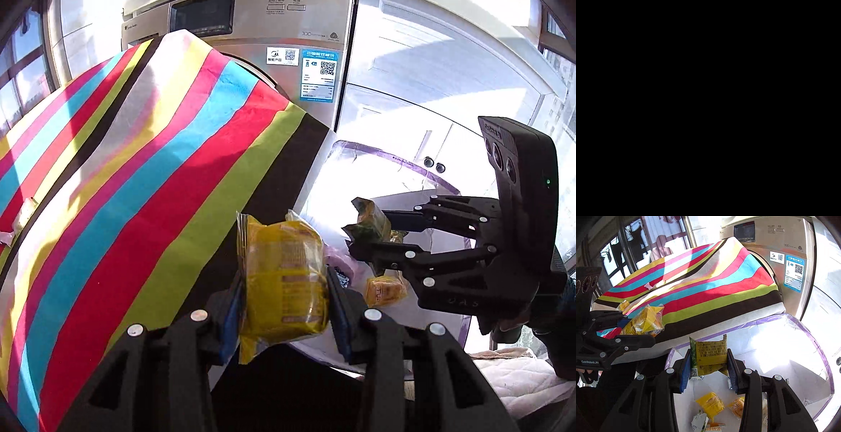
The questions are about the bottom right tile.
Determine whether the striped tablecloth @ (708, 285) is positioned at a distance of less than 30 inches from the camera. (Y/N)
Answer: Y
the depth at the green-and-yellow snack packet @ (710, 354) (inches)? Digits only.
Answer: 4.1
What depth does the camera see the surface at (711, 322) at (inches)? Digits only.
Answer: 7.5
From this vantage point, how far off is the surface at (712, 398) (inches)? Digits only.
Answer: 7.3
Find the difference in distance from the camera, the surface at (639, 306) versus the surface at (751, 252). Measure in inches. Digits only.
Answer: 2.1
